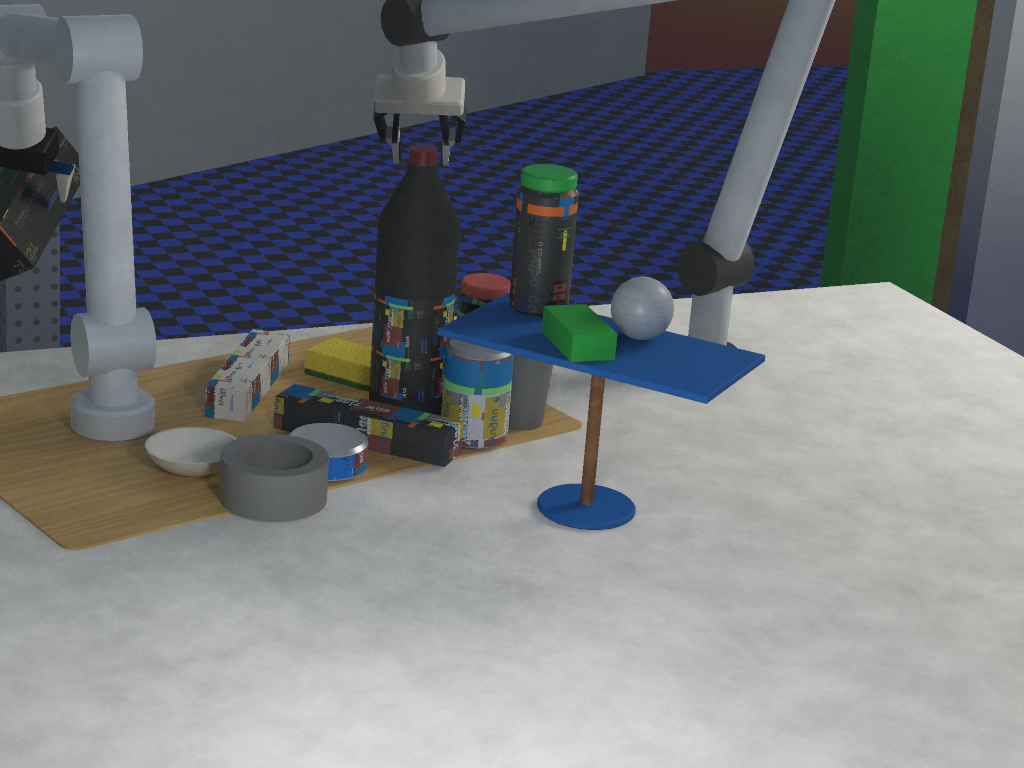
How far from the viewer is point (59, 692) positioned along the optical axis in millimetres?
1748

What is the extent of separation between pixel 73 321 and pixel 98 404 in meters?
0.091

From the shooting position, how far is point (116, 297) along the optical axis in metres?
2.200

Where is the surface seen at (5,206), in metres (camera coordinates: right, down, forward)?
(-0.584, -0.205, 2.440)

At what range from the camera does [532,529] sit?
2.113m

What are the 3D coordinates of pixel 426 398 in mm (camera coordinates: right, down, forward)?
(-93, 16, 2300)

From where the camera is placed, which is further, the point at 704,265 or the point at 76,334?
the point at 704,265

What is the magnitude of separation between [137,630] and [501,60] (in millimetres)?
5126

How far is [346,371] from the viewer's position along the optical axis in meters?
2.428

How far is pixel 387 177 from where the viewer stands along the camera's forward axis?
19.644ft

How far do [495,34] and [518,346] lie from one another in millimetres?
4810

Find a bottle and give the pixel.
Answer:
(414, 287)

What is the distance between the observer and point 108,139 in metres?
2.166

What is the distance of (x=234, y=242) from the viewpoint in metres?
5.323

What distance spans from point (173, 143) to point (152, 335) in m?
3.673

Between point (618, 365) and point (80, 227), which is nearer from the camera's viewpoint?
point (618, 365)

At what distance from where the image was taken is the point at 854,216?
4202 millimetres

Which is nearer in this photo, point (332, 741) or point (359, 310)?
point (332, 741)
